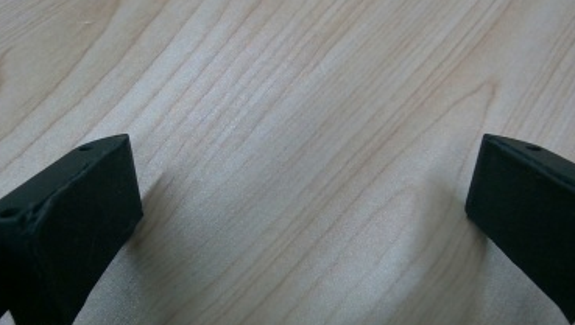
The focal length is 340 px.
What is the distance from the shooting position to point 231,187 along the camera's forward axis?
103 millimetres

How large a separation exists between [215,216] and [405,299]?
0.058 metres

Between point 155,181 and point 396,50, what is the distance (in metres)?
0.094

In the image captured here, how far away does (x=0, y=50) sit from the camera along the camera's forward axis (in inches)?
4.63

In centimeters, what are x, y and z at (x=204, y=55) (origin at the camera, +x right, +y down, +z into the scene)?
(-2.9, -3.8, 11.9)

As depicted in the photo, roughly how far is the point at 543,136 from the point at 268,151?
90mm

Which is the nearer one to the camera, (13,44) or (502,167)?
(502,167)

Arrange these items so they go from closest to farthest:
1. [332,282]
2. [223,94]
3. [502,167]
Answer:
[502,167] < [332,282] < [223,94]

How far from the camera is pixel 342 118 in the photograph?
112 mm

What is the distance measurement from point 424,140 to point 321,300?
60 millimetres

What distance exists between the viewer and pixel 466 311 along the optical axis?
0.302ft

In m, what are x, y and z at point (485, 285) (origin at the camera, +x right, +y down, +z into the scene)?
(0.055, 0.034, 0.095)

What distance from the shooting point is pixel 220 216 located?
9.9 cm

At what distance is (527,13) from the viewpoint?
0.427 feet

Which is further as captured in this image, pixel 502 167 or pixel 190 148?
pixel 190 148

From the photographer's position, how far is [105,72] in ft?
0.379

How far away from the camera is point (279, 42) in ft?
0.400

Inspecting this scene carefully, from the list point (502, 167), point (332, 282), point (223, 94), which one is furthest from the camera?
point (223, 94)

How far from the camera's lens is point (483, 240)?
3.91 inches

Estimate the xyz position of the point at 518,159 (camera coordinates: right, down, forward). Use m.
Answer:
(0.046, -0.001, 0.068)

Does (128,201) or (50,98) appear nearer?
(128,201)

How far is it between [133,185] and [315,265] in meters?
0.053

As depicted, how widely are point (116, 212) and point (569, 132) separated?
0.139m
